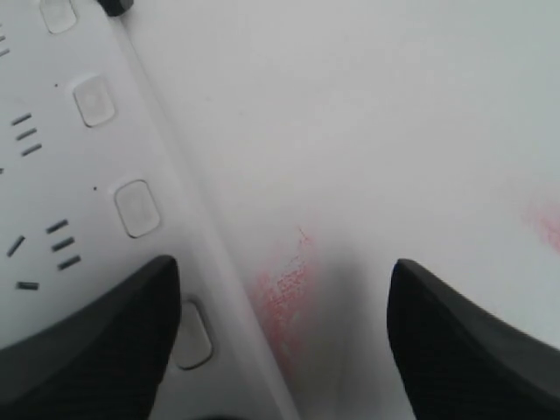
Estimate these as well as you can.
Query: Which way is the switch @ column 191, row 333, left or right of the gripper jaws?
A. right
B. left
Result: B
